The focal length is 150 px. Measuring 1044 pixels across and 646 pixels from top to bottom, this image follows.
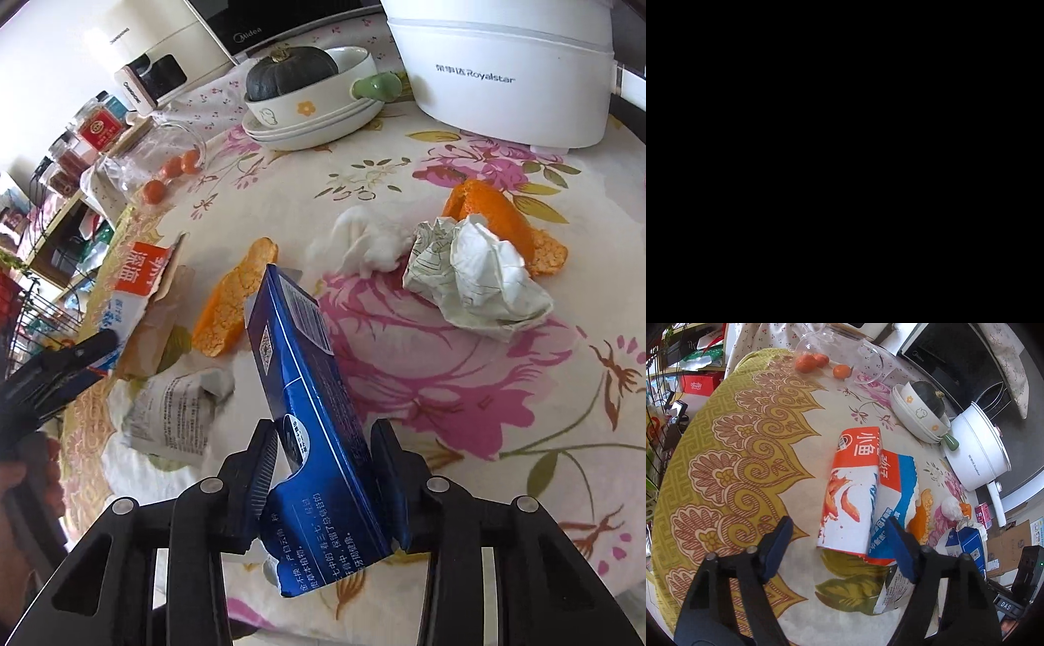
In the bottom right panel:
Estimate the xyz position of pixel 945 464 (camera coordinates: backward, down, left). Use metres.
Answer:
(-0.339, -0.041, -0.289)

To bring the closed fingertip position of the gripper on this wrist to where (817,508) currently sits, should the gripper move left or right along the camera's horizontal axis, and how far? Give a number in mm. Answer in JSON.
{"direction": "left", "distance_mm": 20}

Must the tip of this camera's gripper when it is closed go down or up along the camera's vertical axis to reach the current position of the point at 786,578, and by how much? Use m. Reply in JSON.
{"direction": "down", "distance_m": 0.048}

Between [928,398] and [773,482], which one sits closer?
[773,482]

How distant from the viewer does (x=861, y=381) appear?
0.33 meters

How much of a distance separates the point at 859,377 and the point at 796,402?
232 millimetres

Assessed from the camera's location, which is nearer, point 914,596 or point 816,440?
point 914,596

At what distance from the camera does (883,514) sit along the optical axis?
130 millimetres

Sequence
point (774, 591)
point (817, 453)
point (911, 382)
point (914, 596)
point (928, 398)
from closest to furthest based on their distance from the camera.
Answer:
point (914, 596), point (774, 591), point (817, 453), point (928, 398), point (911, 382)

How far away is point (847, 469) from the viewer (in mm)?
129

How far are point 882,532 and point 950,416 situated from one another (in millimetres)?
571

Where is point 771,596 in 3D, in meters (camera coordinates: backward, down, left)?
(-0.089, 0.096, 0.055)

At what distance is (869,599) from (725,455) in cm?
20.8

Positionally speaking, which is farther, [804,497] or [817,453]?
[817,453]

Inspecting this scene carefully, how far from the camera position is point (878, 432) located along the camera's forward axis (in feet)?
0.48

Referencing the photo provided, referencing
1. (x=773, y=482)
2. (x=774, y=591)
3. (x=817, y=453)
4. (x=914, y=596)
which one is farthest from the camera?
(x=817, y=453)

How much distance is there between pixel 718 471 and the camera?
113 mm

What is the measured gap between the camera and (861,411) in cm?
25.6

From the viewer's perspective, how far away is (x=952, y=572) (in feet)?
0.18

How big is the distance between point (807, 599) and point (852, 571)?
0.172ft

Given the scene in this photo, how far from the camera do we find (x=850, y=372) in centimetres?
26.8

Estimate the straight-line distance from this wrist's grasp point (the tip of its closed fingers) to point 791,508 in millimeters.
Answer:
43

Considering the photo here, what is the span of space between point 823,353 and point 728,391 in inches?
10.95

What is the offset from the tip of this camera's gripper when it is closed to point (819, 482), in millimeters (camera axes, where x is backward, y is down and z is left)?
(-27, -31, 19)

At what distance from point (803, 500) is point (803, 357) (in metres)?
0.27

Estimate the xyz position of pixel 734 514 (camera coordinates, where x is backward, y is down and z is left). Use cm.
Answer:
(-10.6, 3.0, 8.9)

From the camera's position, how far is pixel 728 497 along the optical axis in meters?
0.11
